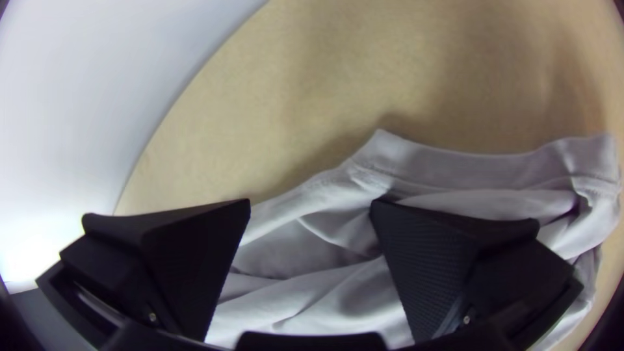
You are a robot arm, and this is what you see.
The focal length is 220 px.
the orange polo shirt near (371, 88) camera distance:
No orange polo shirt visible
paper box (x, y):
No paper box in this image
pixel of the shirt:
(468, 165)
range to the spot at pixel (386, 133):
4.3 inches
